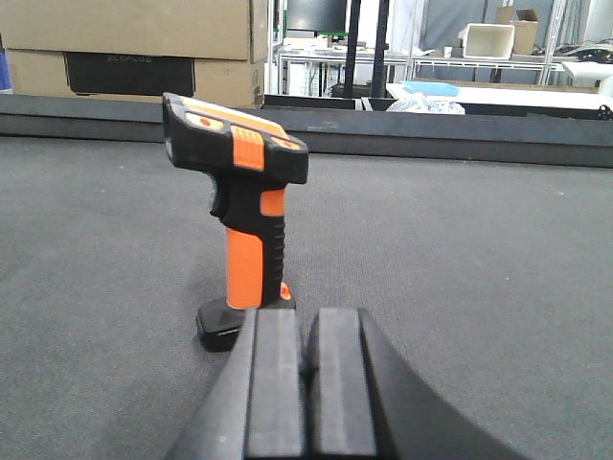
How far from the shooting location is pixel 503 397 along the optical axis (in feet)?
1.077

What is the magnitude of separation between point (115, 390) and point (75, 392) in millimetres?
25

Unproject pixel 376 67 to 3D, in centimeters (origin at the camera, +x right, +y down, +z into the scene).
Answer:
(28.7, -62.2, 197.6)

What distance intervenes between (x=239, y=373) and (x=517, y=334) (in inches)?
14.34

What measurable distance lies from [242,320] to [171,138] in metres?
0.150

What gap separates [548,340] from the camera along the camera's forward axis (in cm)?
39.0

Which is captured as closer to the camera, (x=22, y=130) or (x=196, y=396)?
(x=196, y=396)

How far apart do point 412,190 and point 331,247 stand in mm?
253

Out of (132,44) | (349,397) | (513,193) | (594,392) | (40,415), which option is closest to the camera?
(349,397)

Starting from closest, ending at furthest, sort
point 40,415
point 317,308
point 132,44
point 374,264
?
point 40,415 → point 317,308 → point 374,264 → point 132,44

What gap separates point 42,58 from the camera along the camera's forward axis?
36.05 inches

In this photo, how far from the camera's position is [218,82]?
0.936 meters

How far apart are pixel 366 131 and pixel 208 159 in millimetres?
651

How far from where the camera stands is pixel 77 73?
92.7cm

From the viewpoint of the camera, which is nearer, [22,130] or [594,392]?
[594,392]

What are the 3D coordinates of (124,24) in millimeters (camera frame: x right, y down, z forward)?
(-341, -359, 887)

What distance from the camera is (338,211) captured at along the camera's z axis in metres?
0.645

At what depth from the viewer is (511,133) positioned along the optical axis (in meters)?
0.887

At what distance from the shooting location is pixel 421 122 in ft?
2.939

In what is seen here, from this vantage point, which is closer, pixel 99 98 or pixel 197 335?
pixel 197 335

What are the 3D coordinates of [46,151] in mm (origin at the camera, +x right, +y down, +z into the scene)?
(-471, -117, 858)

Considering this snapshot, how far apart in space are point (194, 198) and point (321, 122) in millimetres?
344

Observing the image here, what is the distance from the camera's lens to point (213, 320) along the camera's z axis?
0.364 m
